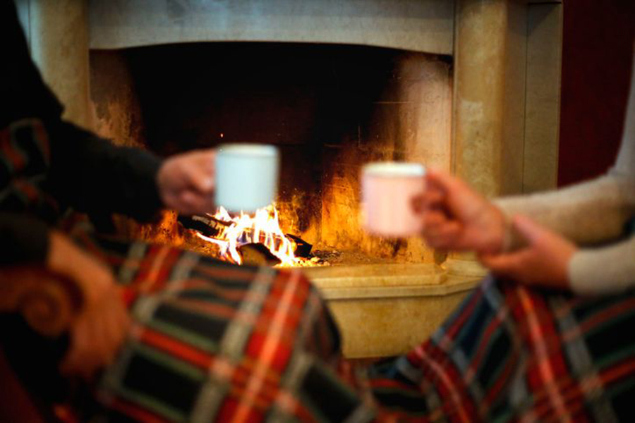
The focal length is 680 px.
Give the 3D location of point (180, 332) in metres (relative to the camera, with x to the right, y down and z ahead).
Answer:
(-0.16, 0.14, 0.81)

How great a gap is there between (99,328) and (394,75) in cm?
182

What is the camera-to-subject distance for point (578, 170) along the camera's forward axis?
2.40m

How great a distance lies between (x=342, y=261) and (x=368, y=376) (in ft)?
4.52

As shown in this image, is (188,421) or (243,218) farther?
(243,218)

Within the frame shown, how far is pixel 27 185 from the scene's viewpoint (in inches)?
40.3

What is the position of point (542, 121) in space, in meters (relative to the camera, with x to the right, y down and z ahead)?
(0.75, -0.30, 2.25)

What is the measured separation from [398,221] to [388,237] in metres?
1.64

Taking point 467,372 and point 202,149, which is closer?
point 467,372

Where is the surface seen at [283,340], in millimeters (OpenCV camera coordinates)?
(-42, 157, 829)

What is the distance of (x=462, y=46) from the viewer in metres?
2.07

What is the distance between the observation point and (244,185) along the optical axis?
0.90 meters

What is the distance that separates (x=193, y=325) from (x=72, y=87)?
139 centimetres

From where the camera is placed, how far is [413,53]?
2275mm

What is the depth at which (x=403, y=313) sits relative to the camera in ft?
6.66

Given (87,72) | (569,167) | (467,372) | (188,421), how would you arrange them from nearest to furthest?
(188,421) < (467,372) < (87,72) < (569,167)

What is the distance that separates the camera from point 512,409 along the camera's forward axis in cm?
88

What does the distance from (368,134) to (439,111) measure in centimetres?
45

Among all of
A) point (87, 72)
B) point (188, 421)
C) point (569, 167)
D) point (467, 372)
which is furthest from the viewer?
point (569, 167)

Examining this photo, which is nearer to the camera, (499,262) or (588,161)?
(499,262)

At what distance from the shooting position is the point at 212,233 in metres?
2.58

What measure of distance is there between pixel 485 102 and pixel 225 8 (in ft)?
2.73

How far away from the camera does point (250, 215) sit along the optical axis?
2609 millimetres
